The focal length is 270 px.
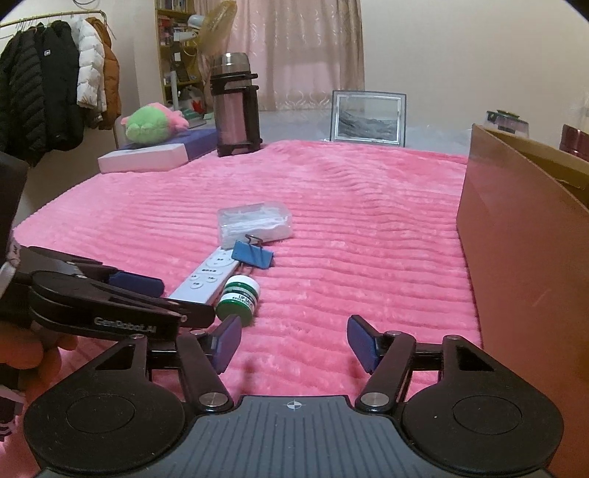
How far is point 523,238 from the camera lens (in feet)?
0.388

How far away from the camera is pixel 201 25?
50.17 inches

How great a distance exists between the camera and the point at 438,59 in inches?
35.19

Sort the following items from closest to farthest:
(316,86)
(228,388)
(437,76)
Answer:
(228,388) < (437,76) < (316,86)

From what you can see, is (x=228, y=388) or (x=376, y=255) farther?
(x=376, y=255)

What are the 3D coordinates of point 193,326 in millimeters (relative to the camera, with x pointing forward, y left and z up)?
(169, 65, -49)

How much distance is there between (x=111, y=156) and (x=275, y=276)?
751 millimetres

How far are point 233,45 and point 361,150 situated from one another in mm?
1943

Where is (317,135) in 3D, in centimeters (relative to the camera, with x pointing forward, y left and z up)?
(81.0, -8.0, 37.0)

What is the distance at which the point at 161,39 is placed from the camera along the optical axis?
4.792ft

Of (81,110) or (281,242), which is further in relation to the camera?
(81,110)

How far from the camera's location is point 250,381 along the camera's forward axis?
16.4cm

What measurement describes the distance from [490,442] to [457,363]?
0.033 metres

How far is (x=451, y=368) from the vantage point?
0.064m

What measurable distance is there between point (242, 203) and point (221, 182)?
0.121 meters

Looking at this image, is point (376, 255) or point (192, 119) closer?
point (376, 255)

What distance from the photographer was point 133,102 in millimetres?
1422

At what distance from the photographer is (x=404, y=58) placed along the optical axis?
3.113 feet

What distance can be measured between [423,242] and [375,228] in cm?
6.1

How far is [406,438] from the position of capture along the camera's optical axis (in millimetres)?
44

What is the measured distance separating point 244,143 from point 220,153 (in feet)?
0.241

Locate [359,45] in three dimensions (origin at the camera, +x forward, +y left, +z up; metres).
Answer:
(1.450, -0.463, 1.425)

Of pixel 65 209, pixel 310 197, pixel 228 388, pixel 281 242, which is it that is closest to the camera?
pixel 228 388
